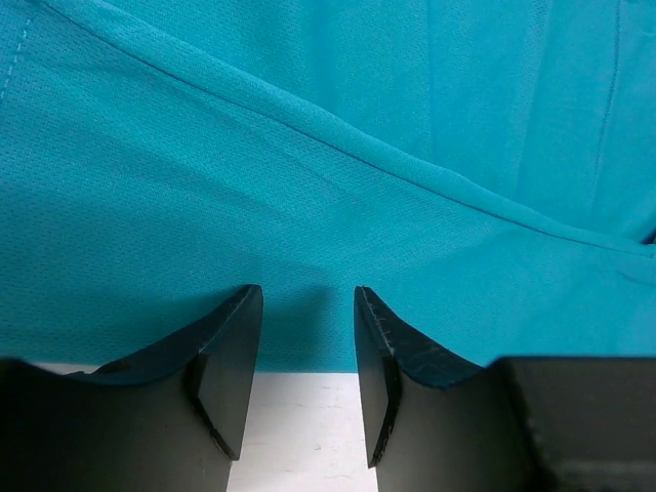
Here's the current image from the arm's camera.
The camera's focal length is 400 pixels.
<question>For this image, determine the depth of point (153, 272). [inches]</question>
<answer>5.2 in.</answer>
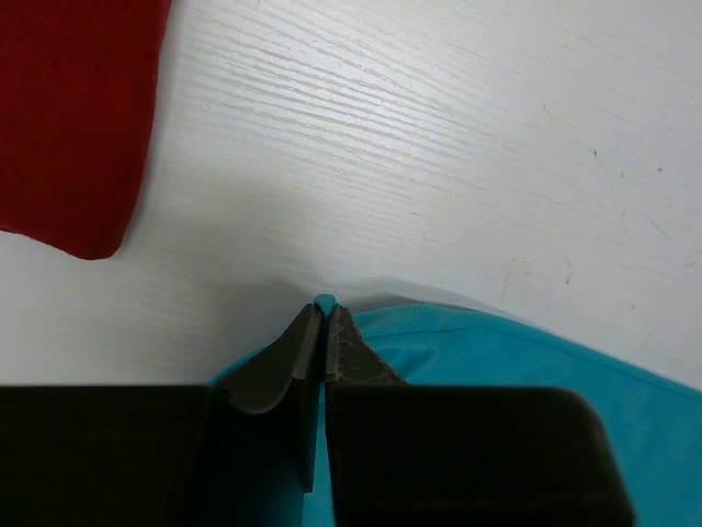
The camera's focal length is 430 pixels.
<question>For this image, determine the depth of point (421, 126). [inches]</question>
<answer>7.0 in.</answer>
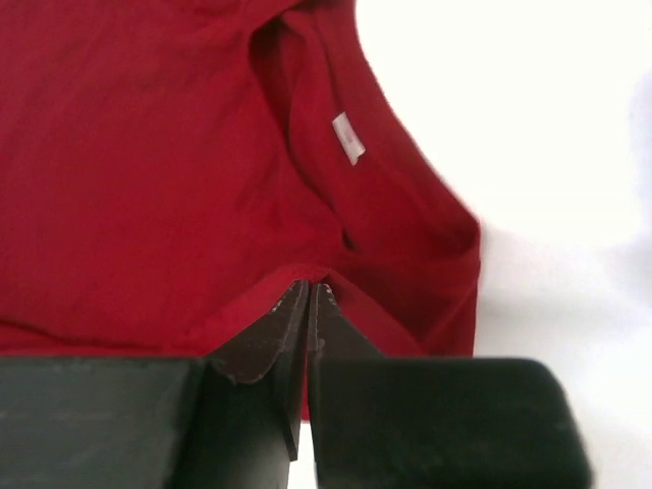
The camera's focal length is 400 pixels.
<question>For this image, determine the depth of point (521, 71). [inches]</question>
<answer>8.1 in.</answer>
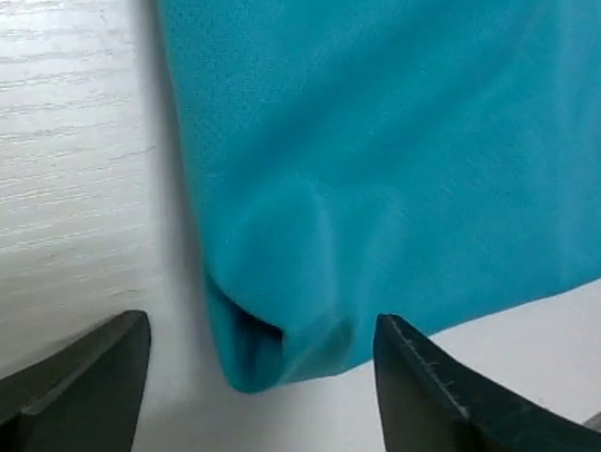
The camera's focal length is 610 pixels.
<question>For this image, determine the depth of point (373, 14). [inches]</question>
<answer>6.6 in.</answer>
